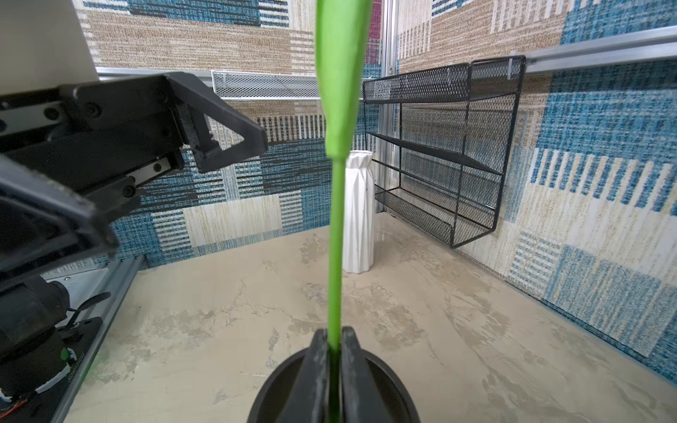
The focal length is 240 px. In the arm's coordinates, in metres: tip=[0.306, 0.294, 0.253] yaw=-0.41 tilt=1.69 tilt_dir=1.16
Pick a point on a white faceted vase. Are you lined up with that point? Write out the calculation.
White faceted vase: at (358, 218)
Spot straight below the gripper: (332, 344)
Gap right in the picture: about 0.051 m
Gap up in the picture: about 0.370 m
Picture right, in the arm's axes = (cos(yaw), sin(yaw)) = (cos(-0.41), sin(-0.41)) = (0.917, -0.399)
Picture up, in the arm's axes = (-sin(yaw), cos(yaw)) = (0.399, 0.917)
Move = gap right * picture right + gap up * picture up = 0.051 * (0.917, -0.399) + 0.370 * (0.399, 0.917) = (0.194, 0.319) m
Target = tip + move = (0.306, 0.294) + (0.194, 0.319) = (0.500, 0.613) m
Length of the move = sqrt(0.194^2 + 0.319^2) = 0.373 m
Lined up (within 0.02 m)? 0.373 >= 0.02, so no
